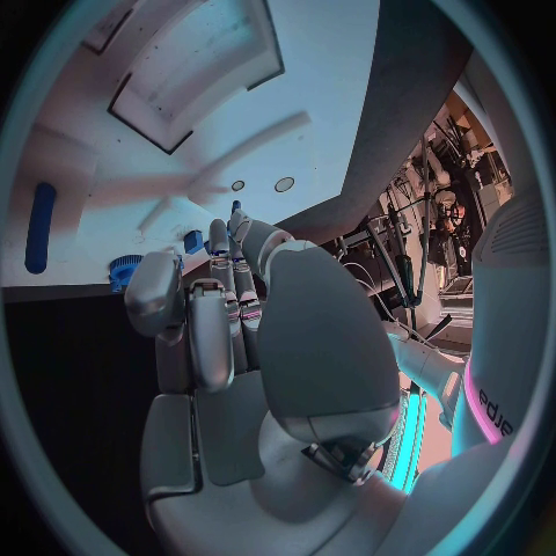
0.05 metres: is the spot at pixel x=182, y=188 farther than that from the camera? yep
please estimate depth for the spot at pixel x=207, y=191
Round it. 0.13 metres.
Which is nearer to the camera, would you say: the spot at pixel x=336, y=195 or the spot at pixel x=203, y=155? The spot at pixel x=203, y=155 is in front.
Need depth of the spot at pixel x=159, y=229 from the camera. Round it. I'd say 0.14 metres.
